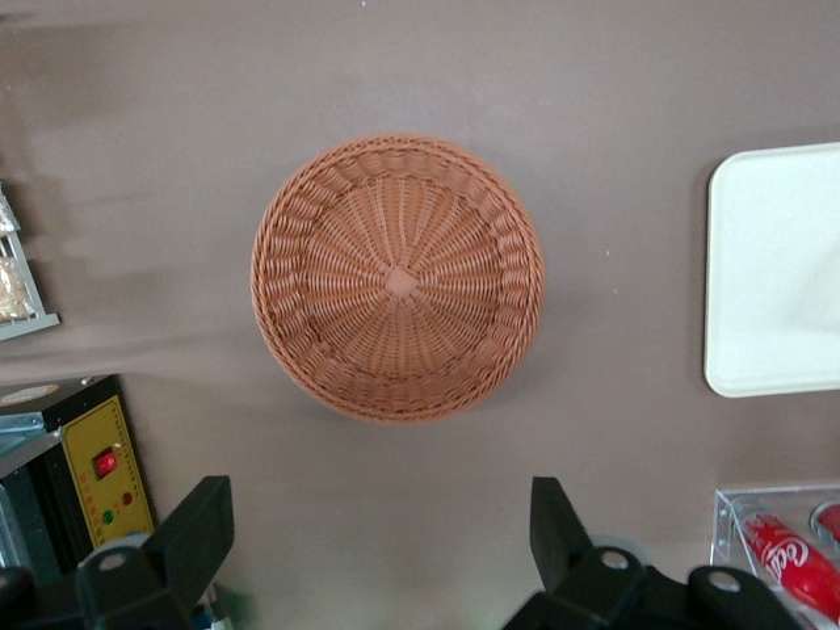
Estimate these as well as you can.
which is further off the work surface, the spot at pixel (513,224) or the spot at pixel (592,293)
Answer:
The spot at pixel (513,224)
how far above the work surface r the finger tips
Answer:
41.1 cm
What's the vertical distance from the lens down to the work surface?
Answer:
55.9 cm
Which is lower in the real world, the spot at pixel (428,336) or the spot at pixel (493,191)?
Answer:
The spot at pixel (428,336)
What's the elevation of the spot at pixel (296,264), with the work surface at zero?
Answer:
1.9 cm
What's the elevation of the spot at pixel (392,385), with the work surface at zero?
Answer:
2.4 cm
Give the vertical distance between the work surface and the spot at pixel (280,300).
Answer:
3.8 cm
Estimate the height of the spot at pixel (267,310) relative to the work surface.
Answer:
5.3 cm
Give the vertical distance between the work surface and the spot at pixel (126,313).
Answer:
0.0 cm
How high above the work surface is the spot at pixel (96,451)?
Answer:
7.1 cm
